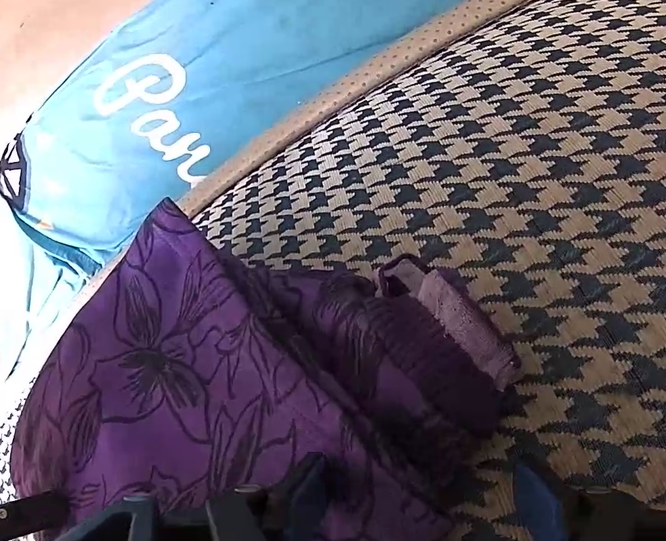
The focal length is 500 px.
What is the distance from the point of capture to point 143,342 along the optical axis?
0.253 metres

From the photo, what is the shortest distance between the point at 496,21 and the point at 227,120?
9.11 inches

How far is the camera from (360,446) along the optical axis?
14.0cm

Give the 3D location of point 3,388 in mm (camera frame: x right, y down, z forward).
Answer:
(-401, 119, 498)

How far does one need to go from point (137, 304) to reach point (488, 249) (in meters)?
0.193

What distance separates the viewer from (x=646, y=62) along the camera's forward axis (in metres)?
0.227

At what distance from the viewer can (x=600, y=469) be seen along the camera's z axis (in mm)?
132

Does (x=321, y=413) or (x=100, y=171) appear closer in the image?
(x=321, y=413)

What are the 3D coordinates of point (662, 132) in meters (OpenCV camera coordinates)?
(0.149, -0.071, 0.194)

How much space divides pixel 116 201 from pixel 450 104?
30.6cm

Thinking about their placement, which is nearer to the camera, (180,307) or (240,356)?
(240,356)

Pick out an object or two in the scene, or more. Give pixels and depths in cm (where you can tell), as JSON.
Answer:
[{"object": "blue printed sheet", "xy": [293, 17], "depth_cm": 37.9}, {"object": "folded purple floral garment", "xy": [192, 378], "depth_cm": 22.2}, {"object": "paler ribbed band", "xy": [456, 316]}]

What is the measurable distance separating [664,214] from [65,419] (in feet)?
1.014

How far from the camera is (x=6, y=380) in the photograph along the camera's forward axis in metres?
0.499

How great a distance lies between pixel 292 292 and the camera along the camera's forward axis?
0.754ft

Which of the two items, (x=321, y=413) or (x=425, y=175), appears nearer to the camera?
(x=321, y=413)

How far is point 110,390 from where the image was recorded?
241mm

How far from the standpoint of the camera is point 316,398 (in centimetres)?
16.3
